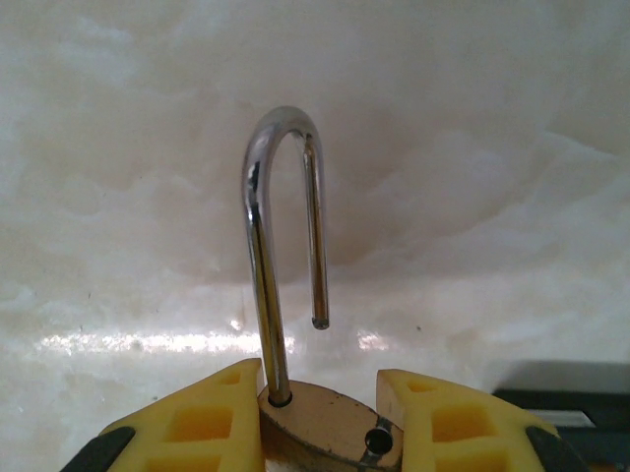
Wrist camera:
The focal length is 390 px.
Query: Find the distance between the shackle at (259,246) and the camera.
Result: About 7.0 cm.
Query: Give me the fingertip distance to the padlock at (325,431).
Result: About 2.7 cm.
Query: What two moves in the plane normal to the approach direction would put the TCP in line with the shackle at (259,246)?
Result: 1.1 cm to the left; 4.1 cm up.
